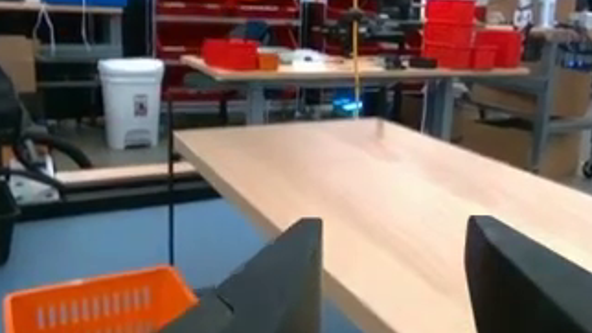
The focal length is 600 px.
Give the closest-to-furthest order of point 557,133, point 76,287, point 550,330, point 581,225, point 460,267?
point 550,330
point 460,267
point 581,225
point 76,287
point 557,133

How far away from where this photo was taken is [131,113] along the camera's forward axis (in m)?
3.543

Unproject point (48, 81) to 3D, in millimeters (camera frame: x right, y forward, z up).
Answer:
(-1495, 3686, 518)

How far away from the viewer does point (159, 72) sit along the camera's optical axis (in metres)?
3.552

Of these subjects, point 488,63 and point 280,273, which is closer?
point 280,273

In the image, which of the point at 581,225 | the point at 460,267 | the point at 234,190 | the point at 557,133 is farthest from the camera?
the point at 557,133

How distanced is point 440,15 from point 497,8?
2.180ft

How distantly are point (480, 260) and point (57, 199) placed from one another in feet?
2.154

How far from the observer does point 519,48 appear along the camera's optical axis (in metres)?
2.807

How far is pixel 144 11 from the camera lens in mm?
3713

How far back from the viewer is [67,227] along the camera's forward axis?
0.656 meters

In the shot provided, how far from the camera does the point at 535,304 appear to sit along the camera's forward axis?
0.245 ft

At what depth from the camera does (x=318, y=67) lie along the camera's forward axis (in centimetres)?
255.4

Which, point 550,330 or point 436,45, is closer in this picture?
point 550,330

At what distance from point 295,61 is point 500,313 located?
262.5cm

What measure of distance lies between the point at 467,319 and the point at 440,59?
8.862 ft

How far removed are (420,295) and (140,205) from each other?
53.9cm

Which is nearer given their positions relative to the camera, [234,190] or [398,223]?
[398,223]

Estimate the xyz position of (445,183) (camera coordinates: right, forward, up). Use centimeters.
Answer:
(9.4, 36.8, -1.0)

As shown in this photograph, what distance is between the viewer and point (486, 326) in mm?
93

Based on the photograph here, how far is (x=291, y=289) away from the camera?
0.246ft

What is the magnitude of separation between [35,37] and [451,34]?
2493 millimetres

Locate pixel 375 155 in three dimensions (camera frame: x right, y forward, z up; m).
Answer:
(0.059, 0.429, 0.008)
